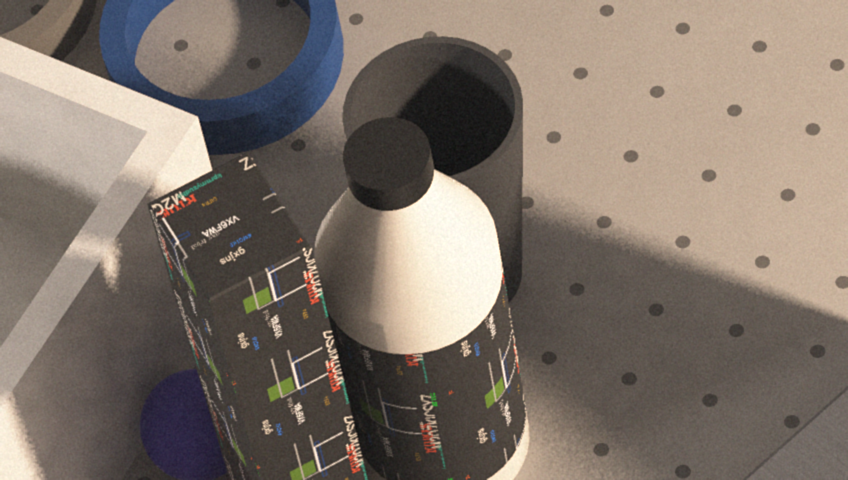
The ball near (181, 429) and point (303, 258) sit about 0.18 m from each other.
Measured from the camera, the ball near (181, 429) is 1.47 m away.
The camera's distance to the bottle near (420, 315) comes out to 1.37 m.
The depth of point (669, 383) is 1.50 m.
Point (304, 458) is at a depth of 1.40 m.
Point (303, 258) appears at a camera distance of 1.30 m.
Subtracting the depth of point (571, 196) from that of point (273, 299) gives -0.24 m.
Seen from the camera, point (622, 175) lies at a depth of 1.56 m.
